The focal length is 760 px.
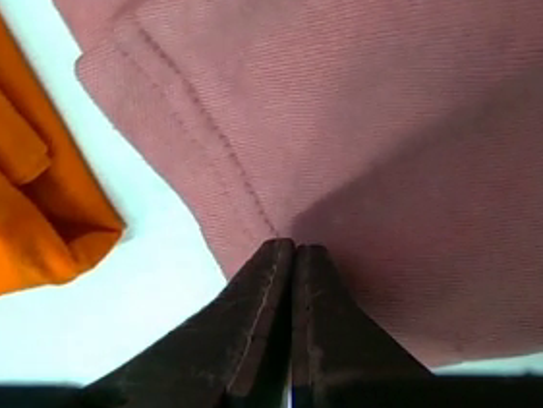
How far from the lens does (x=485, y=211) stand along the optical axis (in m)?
0.130

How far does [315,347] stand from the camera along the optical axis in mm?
93

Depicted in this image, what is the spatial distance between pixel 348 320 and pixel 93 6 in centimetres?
8.7

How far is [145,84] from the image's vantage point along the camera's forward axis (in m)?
0.152

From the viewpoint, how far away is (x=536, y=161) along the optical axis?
120 mm

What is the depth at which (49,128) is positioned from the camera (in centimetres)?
18.4

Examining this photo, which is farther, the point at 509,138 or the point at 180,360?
the point at 509,138

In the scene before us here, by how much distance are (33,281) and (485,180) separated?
116 mm

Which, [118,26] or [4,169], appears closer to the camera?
[118,26]

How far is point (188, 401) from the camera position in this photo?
0.248ft

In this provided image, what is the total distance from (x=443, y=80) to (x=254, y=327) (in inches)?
1.98

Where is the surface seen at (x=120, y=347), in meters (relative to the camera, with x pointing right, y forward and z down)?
(-0.045, 0.234, 0.043)

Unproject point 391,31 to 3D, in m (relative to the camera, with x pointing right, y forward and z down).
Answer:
(0.019, 0.119, -0.027)

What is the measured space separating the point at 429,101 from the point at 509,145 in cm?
1.5

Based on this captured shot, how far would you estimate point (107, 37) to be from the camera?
15.0 cm

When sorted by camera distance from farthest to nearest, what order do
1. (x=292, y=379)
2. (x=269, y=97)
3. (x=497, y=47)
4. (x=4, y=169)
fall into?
1. (x=4, y=169)
2. (x=269, y=97)
3. (x=497, y=47)
4. (x=292, y=379)

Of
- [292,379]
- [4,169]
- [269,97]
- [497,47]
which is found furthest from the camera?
[4,169]

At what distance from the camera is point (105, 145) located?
183mm

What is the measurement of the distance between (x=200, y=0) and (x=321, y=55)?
0.082 feet

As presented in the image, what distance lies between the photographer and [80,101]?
0.586ft

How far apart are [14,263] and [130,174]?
0.034 meters

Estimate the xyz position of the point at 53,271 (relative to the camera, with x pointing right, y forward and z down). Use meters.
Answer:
(-0.052, 0.184, 0.016)
